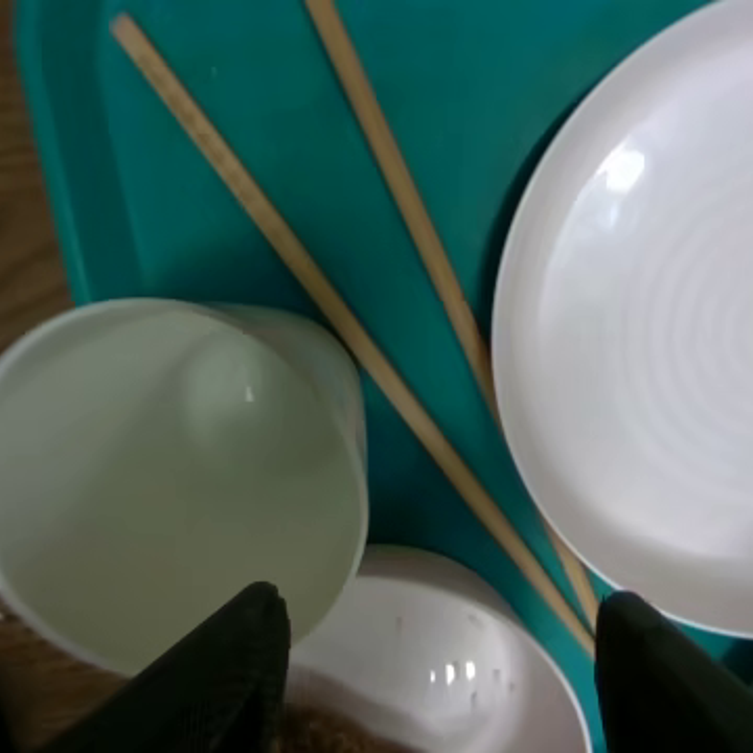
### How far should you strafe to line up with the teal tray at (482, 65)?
Right by 1.1 centimeters

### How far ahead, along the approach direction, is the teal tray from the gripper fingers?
Roughly 14.2 centimeters

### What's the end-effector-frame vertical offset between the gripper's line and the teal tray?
Up by 6.7 centimeters

